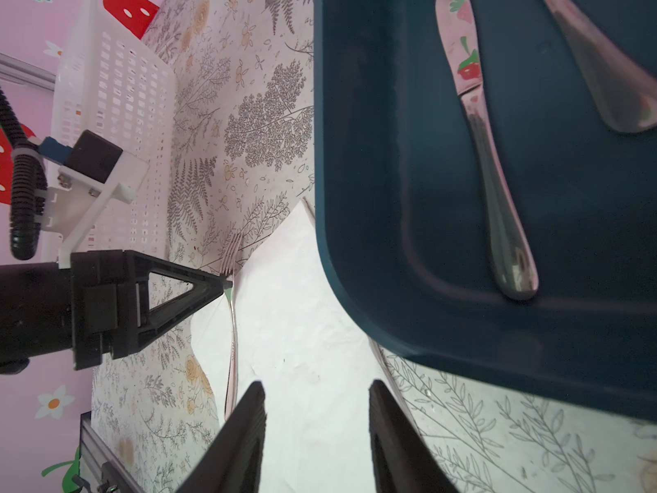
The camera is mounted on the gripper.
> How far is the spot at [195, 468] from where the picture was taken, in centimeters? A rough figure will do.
I'd estimate 6 cm.
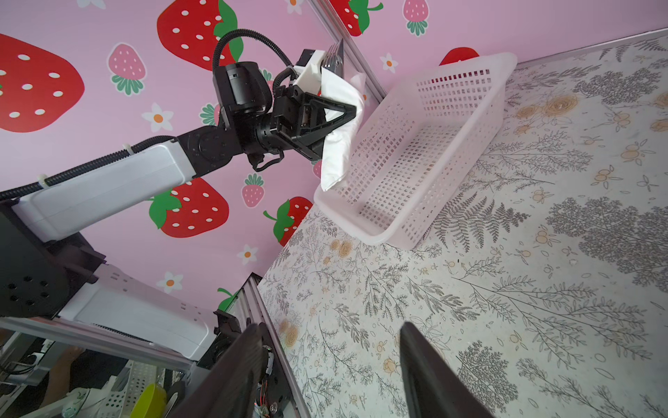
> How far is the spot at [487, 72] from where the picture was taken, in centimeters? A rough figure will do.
I'd estimate 39 cm.
